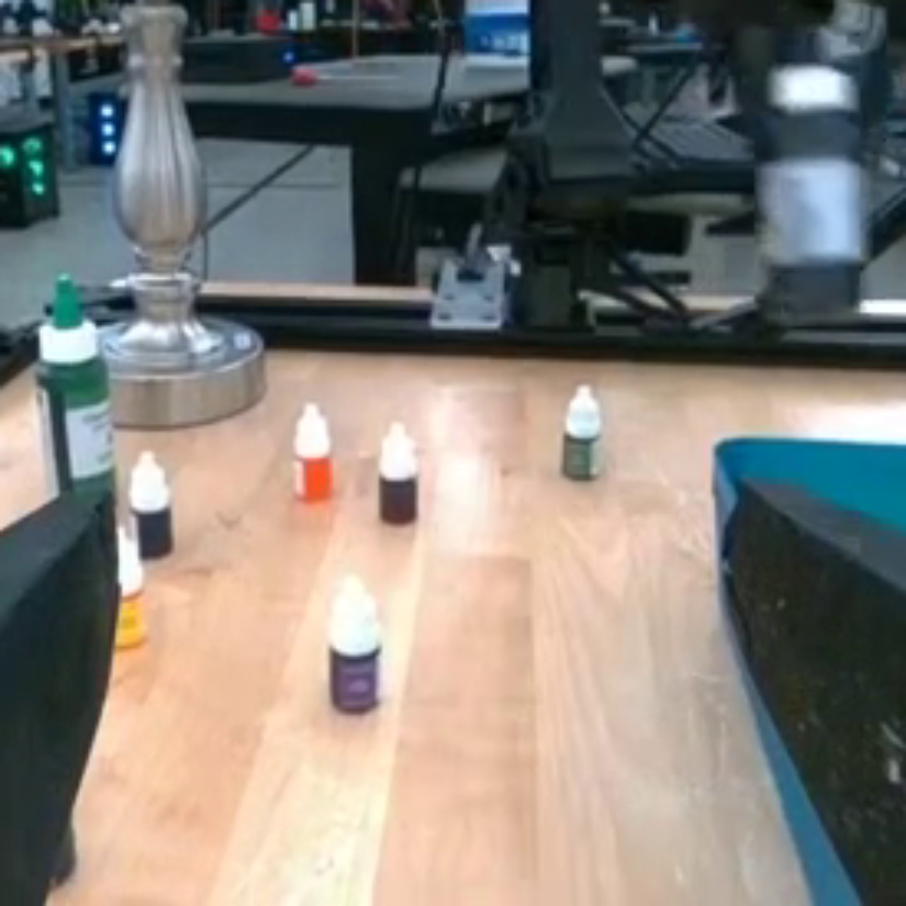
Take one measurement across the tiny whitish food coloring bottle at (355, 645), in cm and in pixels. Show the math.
Actual size ≈ 4.9 cm
Opposite edges: (355, 578), (355, 713)
Size in the image = 713 − 578 = 135 px
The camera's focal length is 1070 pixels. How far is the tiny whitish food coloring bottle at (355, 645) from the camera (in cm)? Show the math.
Distance = focal length × actual size ÷ size in the image = 1070 × 4.9 ÷ 135 = 38.8 cm
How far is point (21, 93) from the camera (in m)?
5.238
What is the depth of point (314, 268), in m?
3.420
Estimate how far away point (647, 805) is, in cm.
34.0
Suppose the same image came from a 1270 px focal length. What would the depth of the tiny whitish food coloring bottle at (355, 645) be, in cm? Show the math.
Distance = focal length × actual size ÷ size in the image = 1270 × 4.9 ÷ 135 = 46.1 cm
